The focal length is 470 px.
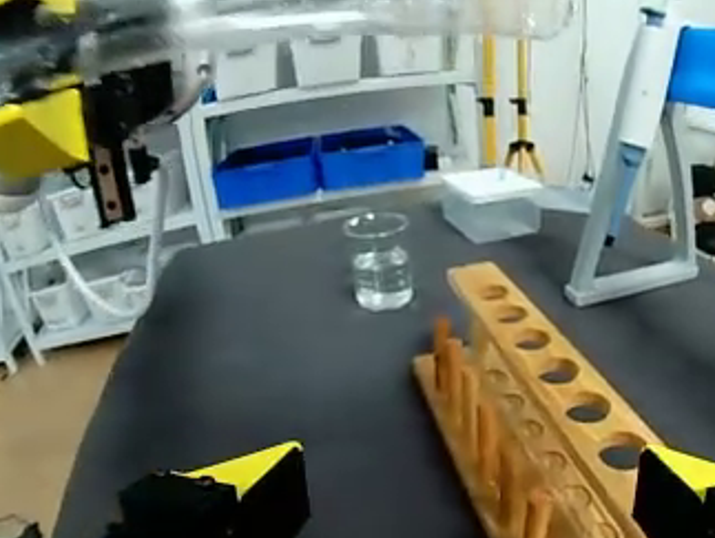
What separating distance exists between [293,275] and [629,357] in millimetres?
397

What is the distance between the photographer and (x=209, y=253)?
71.2cm

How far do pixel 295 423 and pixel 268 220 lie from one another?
200.8cm

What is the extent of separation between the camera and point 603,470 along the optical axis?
5.80 inches

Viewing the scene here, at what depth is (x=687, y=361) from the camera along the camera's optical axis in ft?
0.989

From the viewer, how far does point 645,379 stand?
298 mm

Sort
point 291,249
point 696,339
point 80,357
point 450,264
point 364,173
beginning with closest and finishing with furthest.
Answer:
point 696,339, point 450,264, point 291,249, point 364,173, point 80,357

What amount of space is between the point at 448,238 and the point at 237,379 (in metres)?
0.349

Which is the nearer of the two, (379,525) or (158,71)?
(158,71)

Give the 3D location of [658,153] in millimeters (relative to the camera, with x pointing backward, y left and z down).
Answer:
(-2431, -1846, -761)

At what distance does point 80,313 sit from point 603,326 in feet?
7.654

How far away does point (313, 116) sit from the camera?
90.10 inches

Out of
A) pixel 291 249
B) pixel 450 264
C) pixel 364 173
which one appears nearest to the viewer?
pixel 450 264

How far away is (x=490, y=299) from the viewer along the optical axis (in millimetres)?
299

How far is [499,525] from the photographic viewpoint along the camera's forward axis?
0.208m

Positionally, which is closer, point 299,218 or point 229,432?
point 229,432

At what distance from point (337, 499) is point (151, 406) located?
0.207 m

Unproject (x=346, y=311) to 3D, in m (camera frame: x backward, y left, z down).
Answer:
(-0.480, 0.012, 0.043)

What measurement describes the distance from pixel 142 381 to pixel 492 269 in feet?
1.111

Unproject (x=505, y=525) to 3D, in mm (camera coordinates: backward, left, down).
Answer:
(-205, -70, 132)

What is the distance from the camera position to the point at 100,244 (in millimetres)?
1848

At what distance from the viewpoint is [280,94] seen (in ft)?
5.507

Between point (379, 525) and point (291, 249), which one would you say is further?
point (291, 249)
